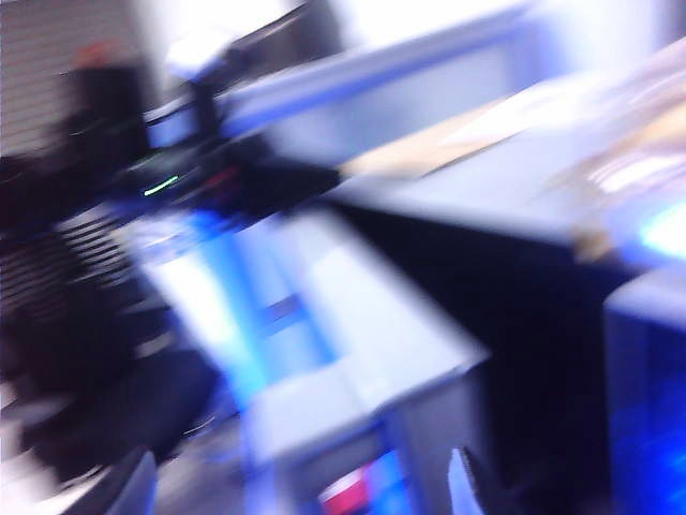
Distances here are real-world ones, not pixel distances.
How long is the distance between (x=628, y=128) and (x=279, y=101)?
0.423m

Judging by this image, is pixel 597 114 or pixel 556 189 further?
pixel 597 114

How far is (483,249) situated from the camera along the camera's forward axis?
0.251 m

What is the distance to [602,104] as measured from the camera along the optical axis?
39.3 centimetres

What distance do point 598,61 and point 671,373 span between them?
0.782 metres

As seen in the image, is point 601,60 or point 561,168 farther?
point 601,60

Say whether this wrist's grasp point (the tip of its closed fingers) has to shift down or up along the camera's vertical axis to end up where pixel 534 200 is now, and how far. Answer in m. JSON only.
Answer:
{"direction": "up", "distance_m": 0.067}

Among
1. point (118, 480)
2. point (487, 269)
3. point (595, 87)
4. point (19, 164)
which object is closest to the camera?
point (118, 480)

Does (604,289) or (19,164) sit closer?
(604,289)

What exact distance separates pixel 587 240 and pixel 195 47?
0.258 metres

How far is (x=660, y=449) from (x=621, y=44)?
76.2 centimetres

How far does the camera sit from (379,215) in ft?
1.068

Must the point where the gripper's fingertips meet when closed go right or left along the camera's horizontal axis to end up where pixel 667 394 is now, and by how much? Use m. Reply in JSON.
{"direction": "right", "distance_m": 0.109}

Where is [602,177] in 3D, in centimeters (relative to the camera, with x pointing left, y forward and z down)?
(-13.6, 26.2, -4.2)

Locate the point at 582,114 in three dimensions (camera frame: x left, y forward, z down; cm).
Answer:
(-19.2, 40.3, -11.6)

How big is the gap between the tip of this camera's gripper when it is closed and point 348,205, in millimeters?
263

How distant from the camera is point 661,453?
0.540 ft

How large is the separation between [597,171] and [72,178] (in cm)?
35.5

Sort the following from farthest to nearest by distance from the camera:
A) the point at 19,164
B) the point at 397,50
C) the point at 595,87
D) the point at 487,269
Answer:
the point at 397,50, the point at 595,87, the point at 19,164, the point at 487,269

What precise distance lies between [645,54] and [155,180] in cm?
72.7

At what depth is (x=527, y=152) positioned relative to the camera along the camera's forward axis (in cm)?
34.4

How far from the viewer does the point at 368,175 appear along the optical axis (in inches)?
15.95

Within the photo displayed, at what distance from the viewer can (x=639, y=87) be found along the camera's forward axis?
422 mm

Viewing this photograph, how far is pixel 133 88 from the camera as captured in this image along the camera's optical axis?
1.194 ft

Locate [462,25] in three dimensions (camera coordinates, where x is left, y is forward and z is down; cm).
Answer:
(-17.5, 75.4, -35.5)

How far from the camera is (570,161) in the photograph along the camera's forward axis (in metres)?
0.301

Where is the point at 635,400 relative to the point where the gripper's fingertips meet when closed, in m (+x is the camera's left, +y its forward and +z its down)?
(-0.106, 0.071, 0.012)
